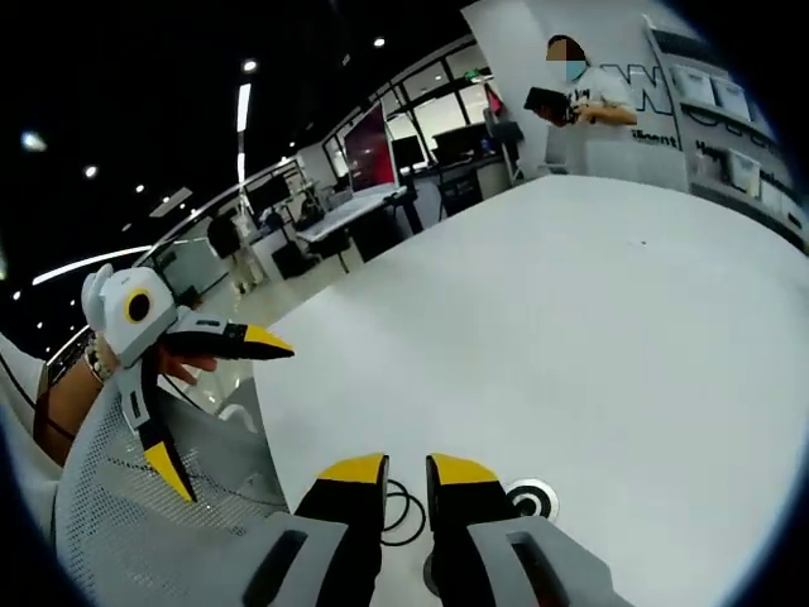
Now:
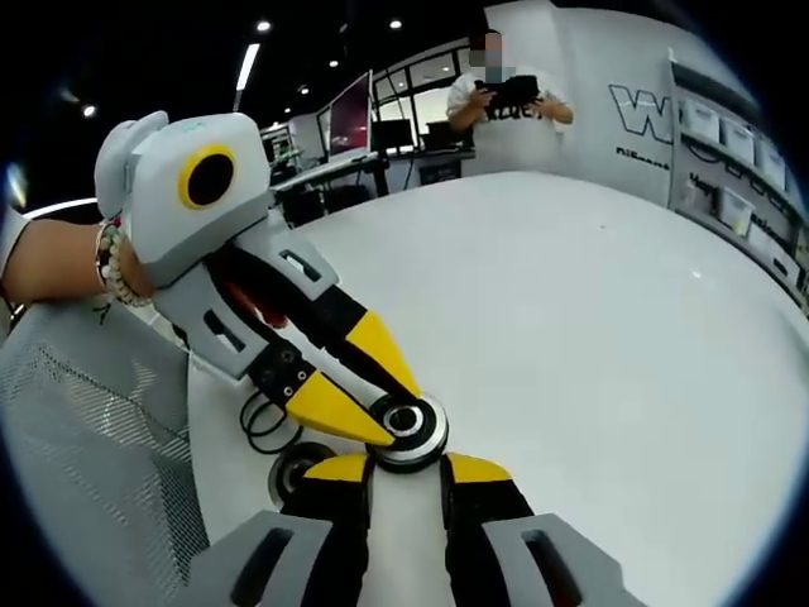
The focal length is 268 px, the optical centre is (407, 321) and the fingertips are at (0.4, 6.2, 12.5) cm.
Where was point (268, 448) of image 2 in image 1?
[397, 540]
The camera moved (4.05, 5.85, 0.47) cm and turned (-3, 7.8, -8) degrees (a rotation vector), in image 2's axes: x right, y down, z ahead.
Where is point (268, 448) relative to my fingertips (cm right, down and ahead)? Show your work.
Match in image 1: (397, 540)
Lens distortion: too large to triangulate
Estimated depth ≈ 13.5 cm
Right of the camera ≈ -8.5 cm
Down from the camera ≈ 7.8 cm
Offset = (right, down, depth) − fingertips = (-8.5, 7.8, 13.5) − (0.4, 6.2, 12.5) = (-8.9, 1.6, 1.0) cm
Would closing now pinch that exact spot? no
